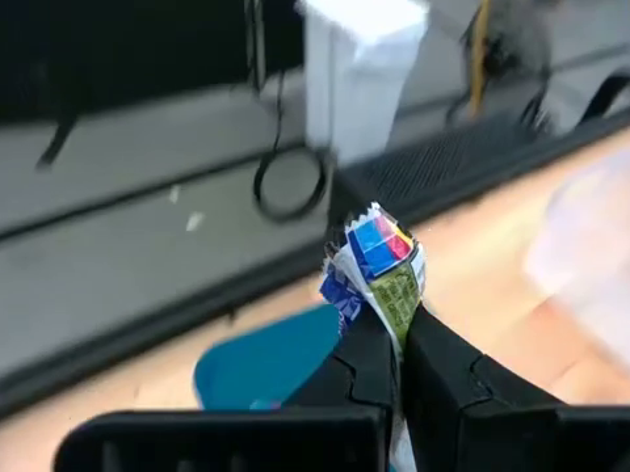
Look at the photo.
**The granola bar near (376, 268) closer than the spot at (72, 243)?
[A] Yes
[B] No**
A

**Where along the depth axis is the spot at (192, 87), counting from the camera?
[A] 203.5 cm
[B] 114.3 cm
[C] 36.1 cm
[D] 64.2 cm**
A

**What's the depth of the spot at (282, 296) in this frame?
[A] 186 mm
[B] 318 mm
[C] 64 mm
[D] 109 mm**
B

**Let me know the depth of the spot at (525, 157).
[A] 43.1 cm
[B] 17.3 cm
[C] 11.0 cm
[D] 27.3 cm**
A

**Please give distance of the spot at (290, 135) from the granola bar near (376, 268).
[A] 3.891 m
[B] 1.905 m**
B

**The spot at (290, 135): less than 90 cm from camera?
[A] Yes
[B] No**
B

